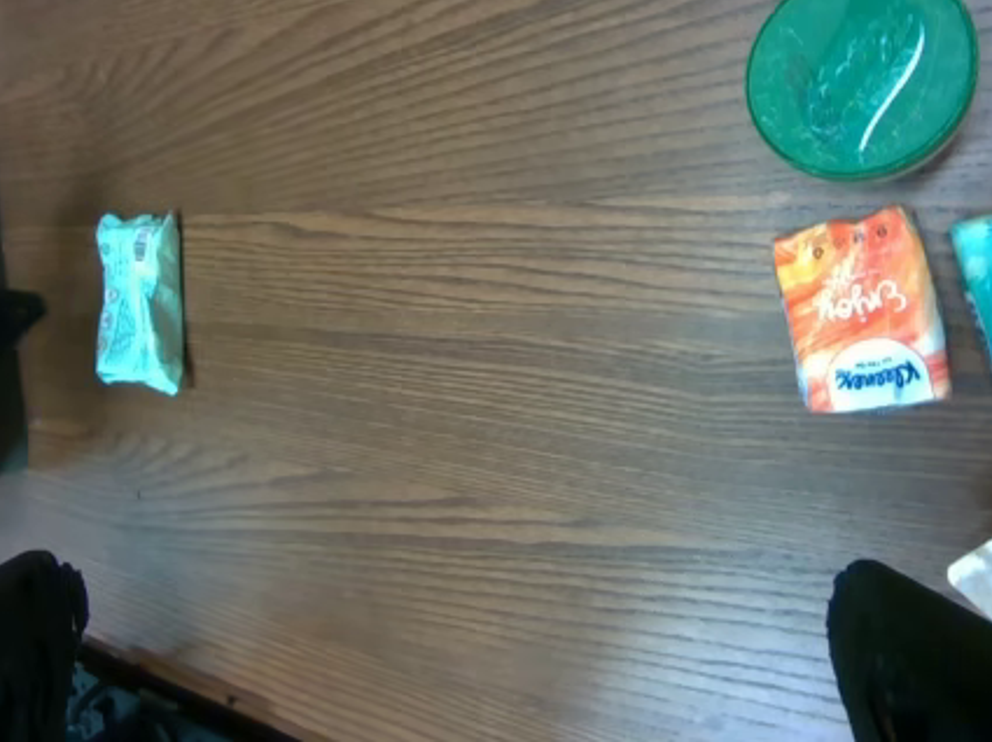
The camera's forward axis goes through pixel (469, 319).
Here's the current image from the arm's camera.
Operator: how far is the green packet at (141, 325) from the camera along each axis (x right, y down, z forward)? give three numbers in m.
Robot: -0.229, 0.005, 0.527
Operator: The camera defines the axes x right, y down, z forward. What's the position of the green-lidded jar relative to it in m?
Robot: 0.122, -0.078, 0.232
